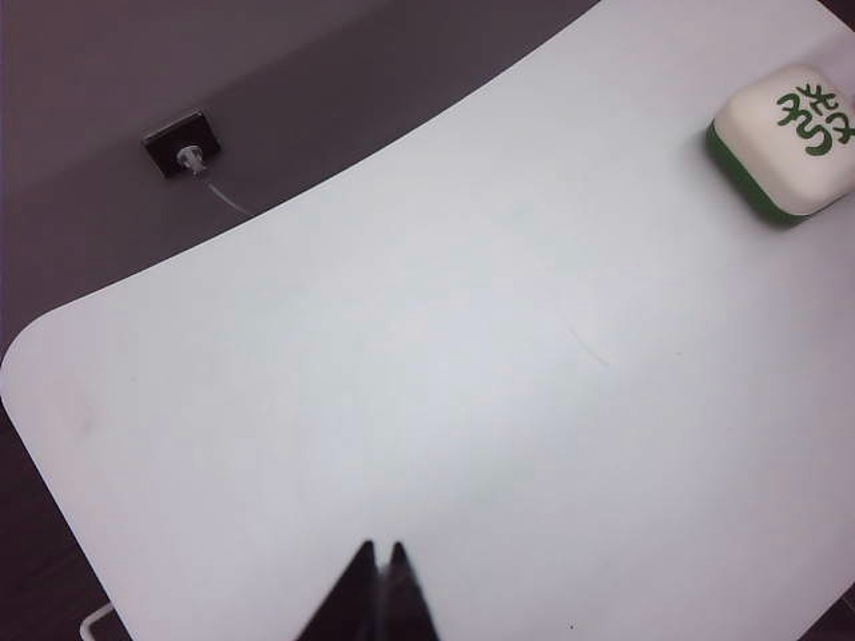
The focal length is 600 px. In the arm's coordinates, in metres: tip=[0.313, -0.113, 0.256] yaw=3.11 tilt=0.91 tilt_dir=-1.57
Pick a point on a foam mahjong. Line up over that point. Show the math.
Foam mahjong: at (788, 142)
Going straight down, the gripper lands at: (437, 578)
Error right in the image ≈ 0.241 m
Error up in the image ≈ 0.287 m
Image right, in the arm's axes = (cos(yaw), sin(yaw)) = (cos(3.11), sin(3.11)) = (-1.000, 0.032)
Image up, in the arm's axes = (-sin(yaw), cos(yaw)) = (-0.032, -1.000)
Move = error right × image right + error up × image up = 0.241 × (-1.000, 0.032) + 0.287 × (-0.032, -1.000) = (-0.250, -0.279) m
New position = tip + move = (0.313, -0.113) + (-0.250, -0.279) = (0.063, -0.392) m
Length of the move = √((-0.250)² + (-0.279)²) = 0.375 m
Lined up before moving (within 0.02 m)? 0.375 ≥ 0.02, so no
